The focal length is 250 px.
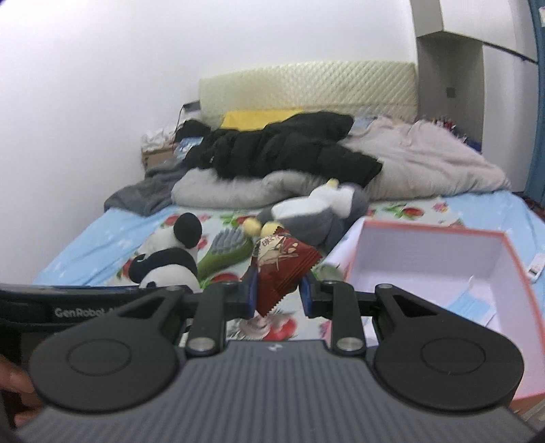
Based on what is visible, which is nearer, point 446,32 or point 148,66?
point 446,32

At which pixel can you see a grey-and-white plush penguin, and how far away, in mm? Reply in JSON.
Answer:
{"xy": [313, 211], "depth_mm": 553}

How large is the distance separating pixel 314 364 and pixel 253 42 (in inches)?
89.03

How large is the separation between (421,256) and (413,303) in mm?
444

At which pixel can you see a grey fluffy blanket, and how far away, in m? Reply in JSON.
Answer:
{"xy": [426, 160], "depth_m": 0.835}

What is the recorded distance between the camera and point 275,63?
6.067ft

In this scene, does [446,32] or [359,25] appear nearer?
[446,32]

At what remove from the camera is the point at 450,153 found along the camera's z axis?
882 mm

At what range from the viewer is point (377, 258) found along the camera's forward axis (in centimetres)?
48.4

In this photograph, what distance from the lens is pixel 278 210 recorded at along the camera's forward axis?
59.5cm

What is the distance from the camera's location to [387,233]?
0.45m

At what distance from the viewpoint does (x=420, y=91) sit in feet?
5.57

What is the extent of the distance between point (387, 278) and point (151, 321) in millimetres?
500

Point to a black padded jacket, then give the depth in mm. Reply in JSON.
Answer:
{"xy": [290, 150], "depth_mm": 784}

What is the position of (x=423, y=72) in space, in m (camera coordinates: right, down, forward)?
(1.220, -1.147, 1.620)

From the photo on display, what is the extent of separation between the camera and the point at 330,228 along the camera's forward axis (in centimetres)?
56.5

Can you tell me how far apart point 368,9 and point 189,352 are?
7.736 ft

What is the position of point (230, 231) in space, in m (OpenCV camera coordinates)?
(-0.117, 0.052, 0.625)

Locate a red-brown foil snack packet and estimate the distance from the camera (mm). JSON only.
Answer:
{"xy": [283, 269], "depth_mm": 129}

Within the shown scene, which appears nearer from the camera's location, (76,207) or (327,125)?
(327,125)

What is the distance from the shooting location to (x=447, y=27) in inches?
41.48

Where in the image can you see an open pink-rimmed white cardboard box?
(504, 252)
